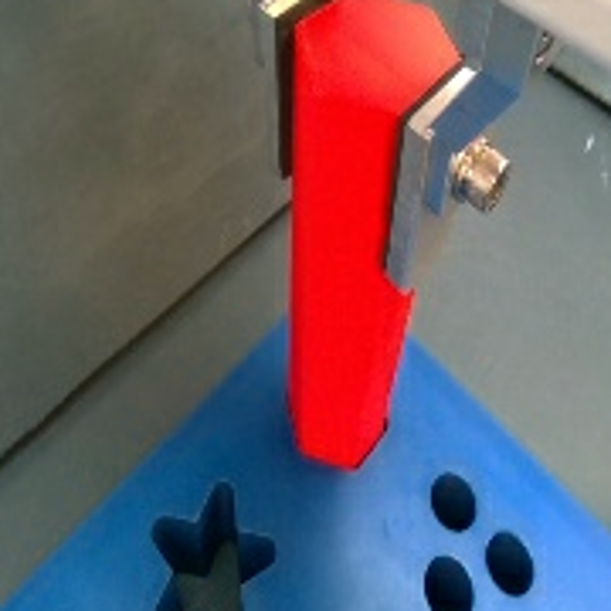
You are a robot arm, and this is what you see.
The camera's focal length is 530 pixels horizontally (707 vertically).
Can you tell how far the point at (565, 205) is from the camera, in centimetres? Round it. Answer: Looking through the camera, the point at (565, 205) is about 38 centimetres away.
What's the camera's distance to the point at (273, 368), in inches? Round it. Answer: The point at (273, 368) is at a depth of 9 inches.
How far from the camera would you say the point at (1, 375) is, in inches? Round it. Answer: The distance between the lens and the point at (1, 375) is 10 inches.
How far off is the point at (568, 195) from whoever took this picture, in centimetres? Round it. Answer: The point at (568, 195) is at a depth of 38 centimetres.
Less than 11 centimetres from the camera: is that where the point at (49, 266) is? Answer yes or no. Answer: No
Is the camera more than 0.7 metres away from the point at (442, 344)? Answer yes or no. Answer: No
